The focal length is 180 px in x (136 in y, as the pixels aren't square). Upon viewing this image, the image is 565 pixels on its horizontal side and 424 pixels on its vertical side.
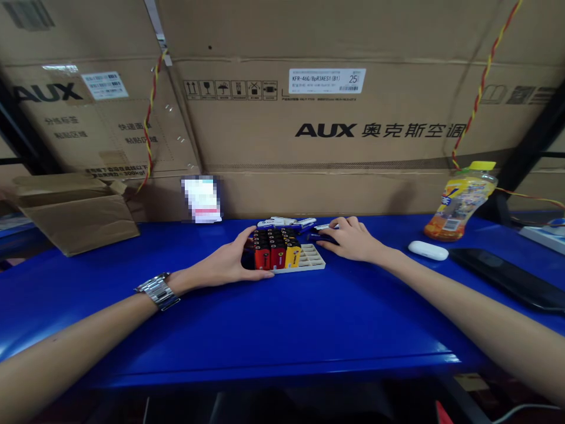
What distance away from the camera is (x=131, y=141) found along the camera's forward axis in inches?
15.10

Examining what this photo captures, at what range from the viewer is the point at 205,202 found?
47.7 cm

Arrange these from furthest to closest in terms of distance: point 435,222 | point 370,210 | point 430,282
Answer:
point 370,210 > point 435,222 > point 430,282

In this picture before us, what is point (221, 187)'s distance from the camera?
47.3cm

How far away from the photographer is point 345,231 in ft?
1.128

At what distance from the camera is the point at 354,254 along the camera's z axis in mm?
321

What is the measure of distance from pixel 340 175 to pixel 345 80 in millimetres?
244

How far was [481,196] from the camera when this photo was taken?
353mm

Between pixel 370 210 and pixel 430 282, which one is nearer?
pixel 430 282

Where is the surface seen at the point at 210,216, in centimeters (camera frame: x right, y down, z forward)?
(-19.5, 1.7, 48.4)

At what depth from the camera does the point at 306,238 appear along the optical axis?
0.411 metres

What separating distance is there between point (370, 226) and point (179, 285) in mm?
453

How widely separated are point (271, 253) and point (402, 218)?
1.482 ft

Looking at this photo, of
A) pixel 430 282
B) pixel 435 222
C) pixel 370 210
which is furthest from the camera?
pixel 370 210

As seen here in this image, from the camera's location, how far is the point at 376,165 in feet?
1.513

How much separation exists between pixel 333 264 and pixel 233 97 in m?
0.468

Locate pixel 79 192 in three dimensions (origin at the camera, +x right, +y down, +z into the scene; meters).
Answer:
(-0.440, -0.056, 0.380)

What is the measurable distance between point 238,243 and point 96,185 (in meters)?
0.391

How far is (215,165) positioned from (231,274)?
1.123 feet

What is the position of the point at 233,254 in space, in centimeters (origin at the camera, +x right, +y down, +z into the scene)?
(-7.7, 8.8, 28.4)

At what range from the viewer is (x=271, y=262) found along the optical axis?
0.297m
